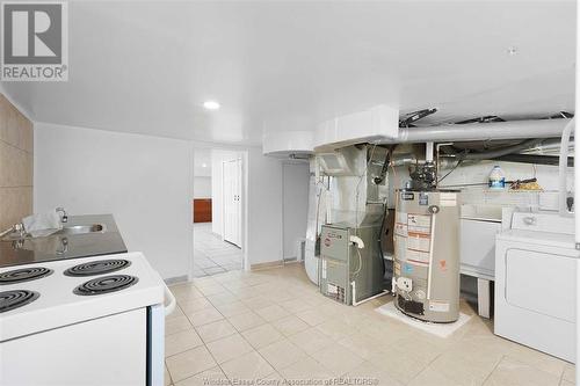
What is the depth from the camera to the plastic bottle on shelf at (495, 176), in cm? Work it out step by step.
Edge pixels: (496, 165), (496, 188)
Physical size parallel to the image plane ≈ 27.5 cm
Size in pixels = 188 − 165 = 23 px
Focal length ≈ 260 px
Depth = focal length × physical size ÷ size in pixels = 260 × 27.5 ÷ 23 = 310.9 cm
